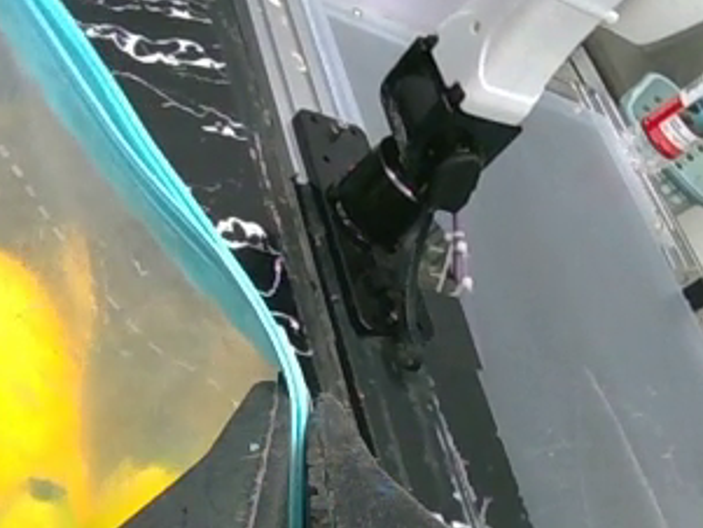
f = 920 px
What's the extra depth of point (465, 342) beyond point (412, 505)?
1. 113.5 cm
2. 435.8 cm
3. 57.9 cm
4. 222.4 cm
3. 57.9 cm
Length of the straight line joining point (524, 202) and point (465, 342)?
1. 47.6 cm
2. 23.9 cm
2. 23.9 cm
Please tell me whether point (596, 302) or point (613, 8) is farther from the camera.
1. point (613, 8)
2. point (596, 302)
2. point (596, 302)
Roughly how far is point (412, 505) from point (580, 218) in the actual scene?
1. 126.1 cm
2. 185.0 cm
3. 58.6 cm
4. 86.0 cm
4. 86.0 cm
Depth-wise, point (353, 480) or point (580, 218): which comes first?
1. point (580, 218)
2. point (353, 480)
2. point (353, 480)
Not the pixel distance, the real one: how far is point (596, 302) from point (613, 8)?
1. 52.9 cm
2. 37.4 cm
2. 37.4 cm
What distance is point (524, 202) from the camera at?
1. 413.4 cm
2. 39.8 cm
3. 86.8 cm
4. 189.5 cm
3. 86.8 cm
